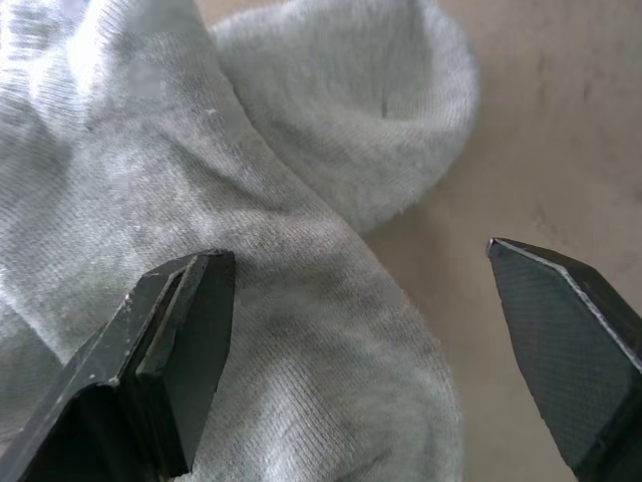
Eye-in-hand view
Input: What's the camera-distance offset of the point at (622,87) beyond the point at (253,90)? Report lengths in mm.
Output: Roughly 39 mm
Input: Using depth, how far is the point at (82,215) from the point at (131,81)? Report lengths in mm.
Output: Roughly 34 mm
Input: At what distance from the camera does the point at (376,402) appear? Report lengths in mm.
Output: Roughly 87 mm
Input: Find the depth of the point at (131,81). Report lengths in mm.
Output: Roughly 93 mm
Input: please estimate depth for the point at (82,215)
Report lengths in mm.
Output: Roughly 94 mm
